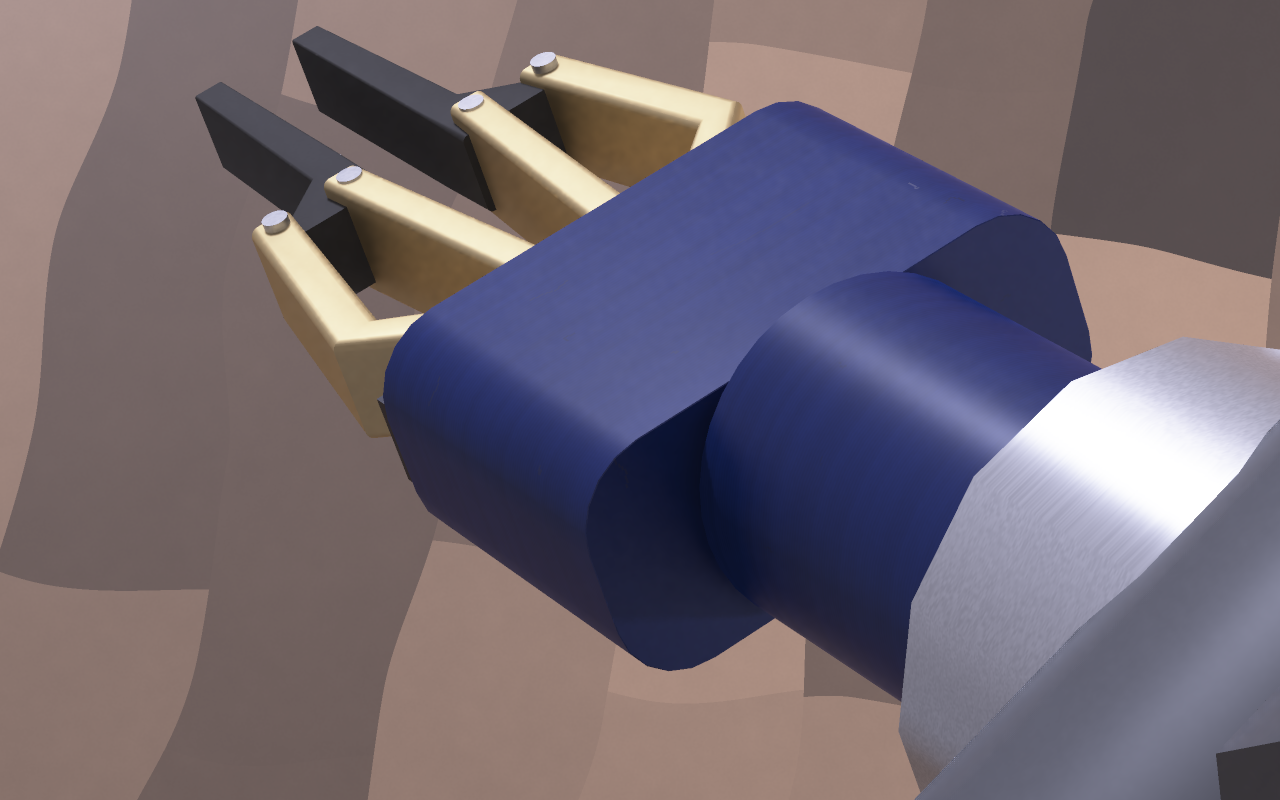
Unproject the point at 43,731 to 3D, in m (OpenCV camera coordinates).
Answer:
(-0.148, 0.082, 1.216)

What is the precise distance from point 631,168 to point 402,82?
48 mm

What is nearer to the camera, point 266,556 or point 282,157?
point 282,157

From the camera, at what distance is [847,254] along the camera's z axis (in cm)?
73.0

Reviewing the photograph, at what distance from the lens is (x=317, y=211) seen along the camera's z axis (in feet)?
2.674

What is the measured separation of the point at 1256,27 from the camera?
127.4 centimetres

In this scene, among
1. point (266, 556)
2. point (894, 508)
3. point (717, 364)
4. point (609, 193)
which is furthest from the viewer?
point (266, 556)

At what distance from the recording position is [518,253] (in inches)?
30.63

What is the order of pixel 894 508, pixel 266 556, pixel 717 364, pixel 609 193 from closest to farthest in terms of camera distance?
pixel 894 508
pixel 717 364
pixel 609 193
pixel 266 556

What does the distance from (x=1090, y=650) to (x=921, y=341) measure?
0.103m

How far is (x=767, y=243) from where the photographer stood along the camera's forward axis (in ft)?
2.424

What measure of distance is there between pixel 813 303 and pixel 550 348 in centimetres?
4.7

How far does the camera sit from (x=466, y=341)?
74.2 cm

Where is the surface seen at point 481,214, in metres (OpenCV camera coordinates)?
(-0.041, -0.048, 1.257)

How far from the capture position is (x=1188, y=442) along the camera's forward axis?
626mm

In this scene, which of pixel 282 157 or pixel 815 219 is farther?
pixel 282 157

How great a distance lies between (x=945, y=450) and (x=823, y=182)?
0.090m

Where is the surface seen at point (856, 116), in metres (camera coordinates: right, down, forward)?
(0.056, -0.073, 1.265)

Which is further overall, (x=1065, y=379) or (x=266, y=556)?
(x=266, y=556)

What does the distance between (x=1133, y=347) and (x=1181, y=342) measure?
1.964ft

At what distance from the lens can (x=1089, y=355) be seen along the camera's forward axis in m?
0.746

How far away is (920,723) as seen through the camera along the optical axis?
2.116 feet

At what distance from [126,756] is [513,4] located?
0.727 feet
